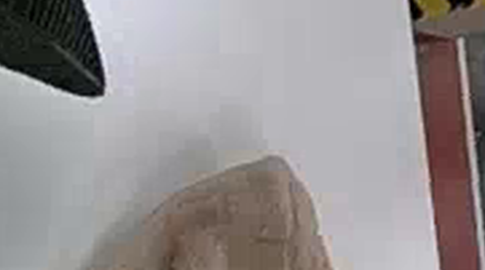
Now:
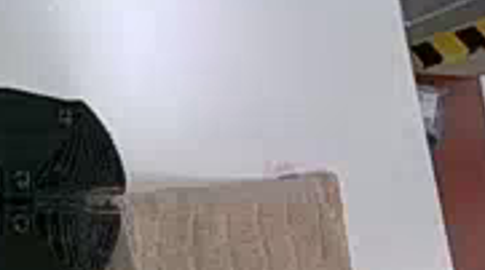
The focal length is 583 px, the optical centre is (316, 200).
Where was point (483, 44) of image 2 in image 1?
[465, 1]
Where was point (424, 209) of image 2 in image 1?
[408, 144]
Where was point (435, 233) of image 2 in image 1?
[418, 174]
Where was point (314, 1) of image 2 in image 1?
out of view
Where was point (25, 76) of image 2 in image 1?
out of view
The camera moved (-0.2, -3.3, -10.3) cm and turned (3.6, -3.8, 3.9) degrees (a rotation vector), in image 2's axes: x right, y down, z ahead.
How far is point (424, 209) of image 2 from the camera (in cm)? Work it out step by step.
Same point in image 1: (408, 144)
Lens distortion: small
Corrected for the turn = (408, 144) rotated by (-3.6, 3.8, -3.9) degrees = (445, 173)
Shift in y = 173 − 209 = -36 px
Pixels from centre = 173 − 200 = -27 px
Depth = (focal length × move down − pixels from centre × move ahead) ÷ shift = (583 × (-3.3) − (-27) × (-10.3)) ÷ (-36) = (-1923.9 − 278.1) ÷ (-36) = -2202 ÷ (-36) = 61.2 cm
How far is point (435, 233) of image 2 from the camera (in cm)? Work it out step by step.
Same point in image 1: (418, 174)
Lens distortion: small
Corrected for the turn = (418, 174) rotated by (-3.6, 3.8, -3.9) degrees = (457, 202)
Shift in y = 202 − 233 = -31 px
Pixels from centre = 202 − 200 = 2 px
Depth = (focal length × move down − pixels from centre × move ahead) ÷ shift = (583 × (-3.3) − 2 × (-10.3)) ÷ (-31) = (-1923.9 − (-20.6)) ÷ (-31) = -1903.3 ÷ (-31) = 61.4 cm
